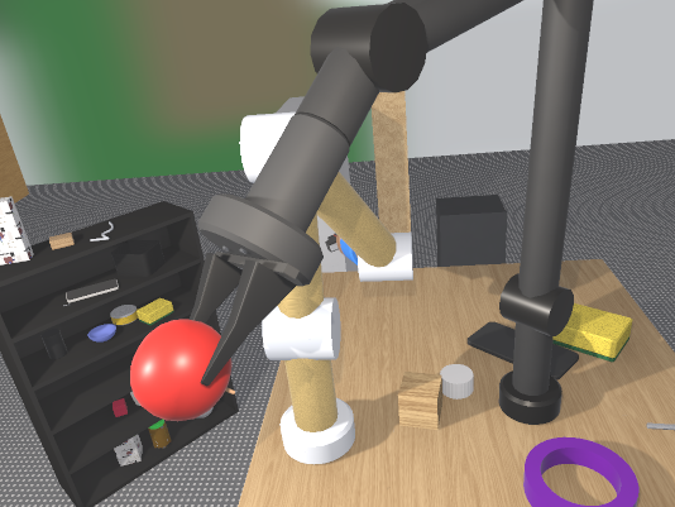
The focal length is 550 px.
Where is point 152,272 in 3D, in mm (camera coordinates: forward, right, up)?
(1773, -592, -61)

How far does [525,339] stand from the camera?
62.9cm

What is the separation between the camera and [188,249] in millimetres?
1886

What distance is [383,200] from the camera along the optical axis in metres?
2.724

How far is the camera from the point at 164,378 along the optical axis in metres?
0.309

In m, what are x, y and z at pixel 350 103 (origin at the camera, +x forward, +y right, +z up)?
(0.363, 0.009, 0.098)

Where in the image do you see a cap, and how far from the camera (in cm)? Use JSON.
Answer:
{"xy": [456, 381], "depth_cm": 71.0}

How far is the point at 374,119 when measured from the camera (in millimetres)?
2561

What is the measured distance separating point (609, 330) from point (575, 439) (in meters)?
0.218

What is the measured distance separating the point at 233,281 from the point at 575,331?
567 mm

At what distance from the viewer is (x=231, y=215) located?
32.4 cm

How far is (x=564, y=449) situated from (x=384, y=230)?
327mm

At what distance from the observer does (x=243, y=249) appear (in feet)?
1.097

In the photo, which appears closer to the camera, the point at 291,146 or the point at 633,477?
the point at 291,146

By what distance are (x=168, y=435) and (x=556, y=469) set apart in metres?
1.674

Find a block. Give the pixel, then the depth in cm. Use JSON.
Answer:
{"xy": [420, 400], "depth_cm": 65.6}

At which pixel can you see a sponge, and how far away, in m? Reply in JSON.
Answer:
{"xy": [595, 333], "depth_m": 0.757}

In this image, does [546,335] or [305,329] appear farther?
[546,335]

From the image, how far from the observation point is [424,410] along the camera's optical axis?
66.1cm

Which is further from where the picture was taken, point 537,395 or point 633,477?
point 537,395
